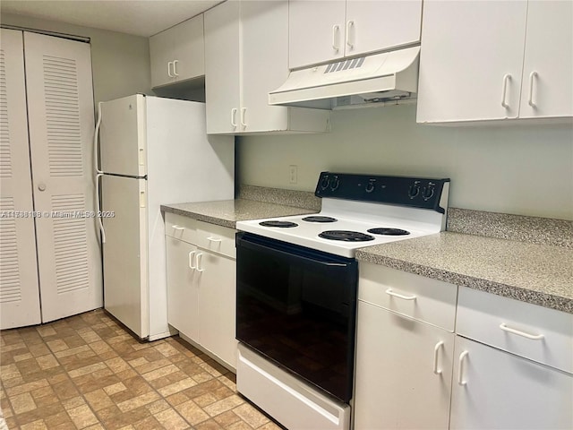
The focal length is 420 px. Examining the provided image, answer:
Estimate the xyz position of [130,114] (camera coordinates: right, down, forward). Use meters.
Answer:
(-0.96, -0.62, 2.60)

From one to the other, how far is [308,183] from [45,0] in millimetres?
1920

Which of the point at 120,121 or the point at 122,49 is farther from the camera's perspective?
the point at 122,49

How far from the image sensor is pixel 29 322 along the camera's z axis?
2.95 meters

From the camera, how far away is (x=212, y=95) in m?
2.69

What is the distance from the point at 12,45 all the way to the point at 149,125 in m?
1.10

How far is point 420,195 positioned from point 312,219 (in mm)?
565

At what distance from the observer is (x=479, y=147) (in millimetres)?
1782

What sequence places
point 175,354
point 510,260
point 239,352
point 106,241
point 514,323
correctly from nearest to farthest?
1. point 514,323
2. point 510,260
3. point 239,352
4. point 175,354
5. point 106,241

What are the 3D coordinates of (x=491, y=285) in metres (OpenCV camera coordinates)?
(0.56, 0.19, 1.16)

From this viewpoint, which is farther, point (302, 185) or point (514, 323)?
point (302, 185)

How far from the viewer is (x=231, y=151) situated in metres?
3.01

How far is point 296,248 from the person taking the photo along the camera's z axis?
1.73m

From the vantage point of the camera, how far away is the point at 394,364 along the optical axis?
1447mm

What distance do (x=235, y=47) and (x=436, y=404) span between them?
2.10 metres

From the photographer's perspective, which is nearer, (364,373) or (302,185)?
(364,373)

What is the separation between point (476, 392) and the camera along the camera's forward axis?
4.05 feet

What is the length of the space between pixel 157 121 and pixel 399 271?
1.84 metres

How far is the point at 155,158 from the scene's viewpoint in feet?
8.57

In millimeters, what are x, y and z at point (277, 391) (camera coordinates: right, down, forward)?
(-42, 793, 1893)

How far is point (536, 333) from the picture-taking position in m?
1.09

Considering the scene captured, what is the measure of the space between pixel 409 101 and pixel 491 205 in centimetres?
59

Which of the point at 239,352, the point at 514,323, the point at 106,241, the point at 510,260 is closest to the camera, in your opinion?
the point at 514,323
